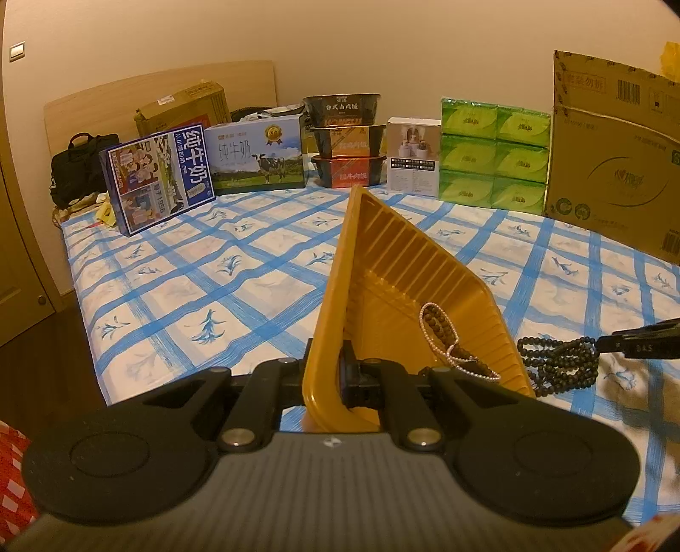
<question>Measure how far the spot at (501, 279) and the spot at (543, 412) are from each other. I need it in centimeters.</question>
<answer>42.4cm.</answer>
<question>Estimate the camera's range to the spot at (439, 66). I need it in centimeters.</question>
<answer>112.5cm.</answer>
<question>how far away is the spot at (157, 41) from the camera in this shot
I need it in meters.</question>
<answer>1.125m.</answer>
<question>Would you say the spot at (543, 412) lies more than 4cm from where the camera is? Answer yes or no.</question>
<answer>Yes.</answer>
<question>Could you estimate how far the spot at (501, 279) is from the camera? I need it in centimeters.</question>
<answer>42.8cm.</answer>
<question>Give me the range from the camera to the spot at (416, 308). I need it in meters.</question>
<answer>0.347m.</answer>
